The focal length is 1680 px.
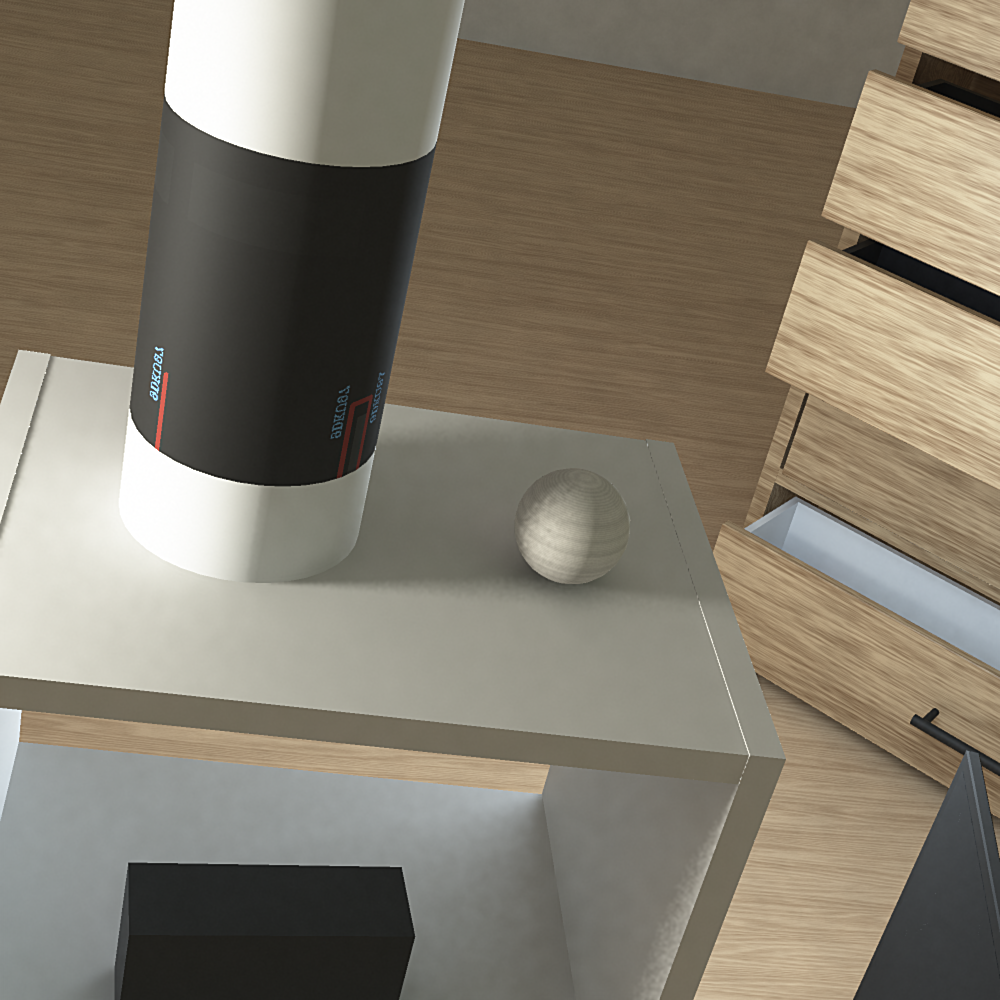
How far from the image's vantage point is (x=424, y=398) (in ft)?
6.89

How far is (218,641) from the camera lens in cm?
55.1

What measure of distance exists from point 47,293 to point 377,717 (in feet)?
5.62

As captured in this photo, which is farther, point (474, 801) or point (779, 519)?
point (779, 519)

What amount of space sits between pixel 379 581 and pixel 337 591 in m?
0.02

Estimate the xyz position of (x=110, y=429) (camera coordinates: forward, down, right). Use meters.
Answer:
(0.650, -0.027, -0.151)

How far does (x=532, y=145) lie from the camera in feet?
9.89

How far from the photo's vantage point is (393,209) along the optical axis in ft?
1.73

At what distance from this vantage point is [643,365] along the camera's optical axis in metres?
2.32

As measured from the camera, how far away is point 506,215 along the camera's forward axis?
2.69m

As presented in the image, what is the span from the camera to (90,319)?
2.09 m

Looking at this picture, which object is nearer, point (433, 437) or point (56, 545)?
point (56, 545)

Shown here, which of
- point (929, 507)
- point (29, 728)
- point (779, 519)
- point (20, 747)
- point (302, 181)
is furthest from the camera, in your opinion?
point (779, 519)

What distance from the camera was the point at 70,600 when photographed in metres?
0.55

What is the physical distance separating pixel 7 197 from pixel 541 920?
72.50 inches

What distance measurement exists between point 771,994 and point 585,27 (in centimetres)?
257.3

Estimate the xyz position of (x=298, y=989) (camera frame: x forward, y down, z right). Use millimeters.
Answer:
(665, 194, -80)

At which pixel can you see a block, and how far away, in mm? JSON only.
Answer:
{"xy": [263, 932], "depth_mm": 646}
